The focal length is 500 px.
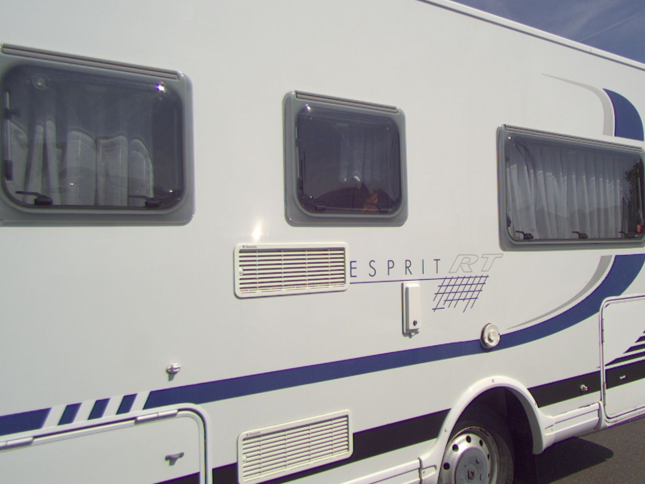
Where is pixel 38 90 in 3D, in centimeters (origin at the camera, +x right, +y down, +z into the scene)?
(-88, -46, 163)

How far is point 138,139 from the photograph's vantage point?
1.79m

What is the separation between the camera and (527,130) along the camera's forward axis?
256cm

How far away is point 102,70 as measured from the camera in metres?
1.56

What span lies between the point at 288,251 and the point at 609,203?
2.35m

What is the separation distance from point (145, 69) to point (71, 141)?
33cm

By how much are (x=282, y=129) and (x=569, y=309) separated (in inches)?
75.0

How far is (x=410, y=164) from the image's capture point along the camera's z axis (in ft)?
7.22

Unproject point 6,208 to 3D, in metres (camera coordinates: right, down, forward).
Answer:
(-0.91, -0.09, 1.51)

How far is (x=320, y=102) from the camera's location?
1.99 metres

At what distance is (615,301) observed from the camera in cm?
296

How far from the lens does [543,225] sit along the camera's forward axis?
2.80 metres

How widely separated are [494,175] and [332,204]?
1.65 metres

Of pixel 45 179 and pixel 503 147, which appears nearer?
pixel 45 179

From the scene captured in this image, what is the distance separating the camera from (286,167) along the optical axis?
1941mm

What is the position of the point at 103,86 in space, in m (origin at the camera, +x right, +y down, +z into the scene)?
(-0.69, -0.48, 1.65)

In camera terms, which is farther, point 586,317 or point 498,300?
point 586,317

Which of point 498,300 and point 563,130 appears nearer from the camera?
point 498,300

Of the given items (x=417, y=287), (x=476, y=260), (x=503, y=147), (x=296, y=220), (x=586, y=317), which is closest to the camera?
(x=296, y=220)

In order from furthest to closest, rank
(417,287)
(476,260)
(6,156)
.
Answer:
(476,260), (417,287), (6,156)

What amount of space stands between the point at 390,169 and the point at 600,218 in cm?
176

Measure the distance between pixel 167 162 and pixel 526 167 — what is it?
195 cm

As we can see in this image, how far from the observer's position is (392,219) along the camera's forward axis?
84.5 inches
